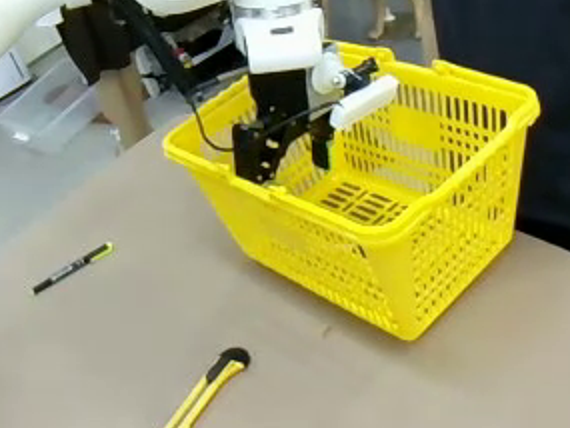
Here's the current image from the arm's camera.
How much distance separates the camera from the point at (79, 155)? 3225 mm
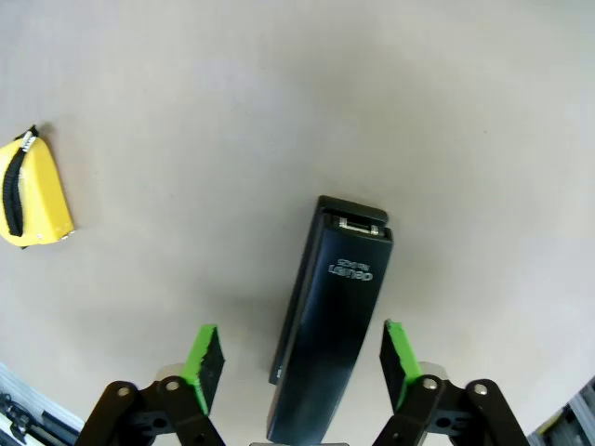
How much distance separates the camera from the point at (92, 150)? 145 mm
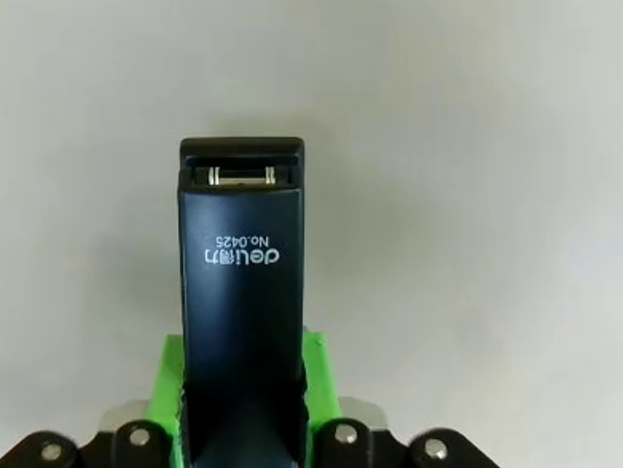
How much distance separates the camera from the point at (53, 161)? 178 mm
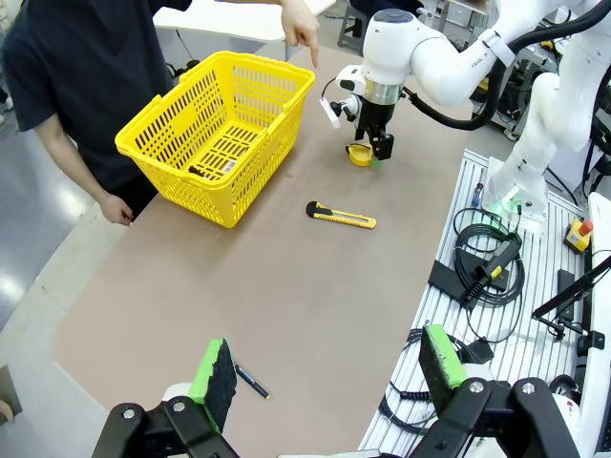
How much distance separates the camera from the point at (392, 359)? 557 mm
